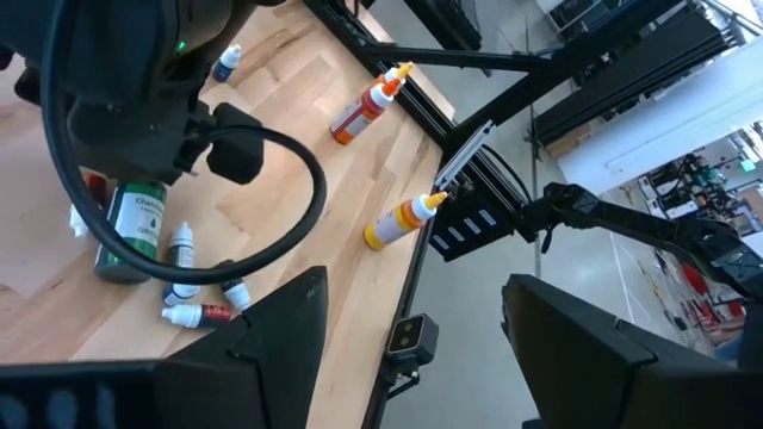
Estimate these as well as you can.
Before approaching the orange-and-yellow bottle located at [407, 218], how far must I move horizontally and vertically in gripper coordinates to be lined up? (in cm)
1.4 cm right / 9.4 cm down
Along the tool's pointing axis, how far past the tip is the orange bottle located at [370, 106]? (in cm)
40.0 cm
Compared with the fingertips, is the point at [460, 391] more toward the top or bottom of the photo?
bottom
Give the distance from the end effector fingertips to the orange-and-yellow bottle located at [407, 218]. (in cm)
33.1 cm
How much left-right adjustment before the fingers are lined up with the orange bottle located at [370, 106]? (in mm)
30 mm left
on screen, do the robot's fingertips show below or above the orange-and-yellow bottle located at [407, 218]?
below
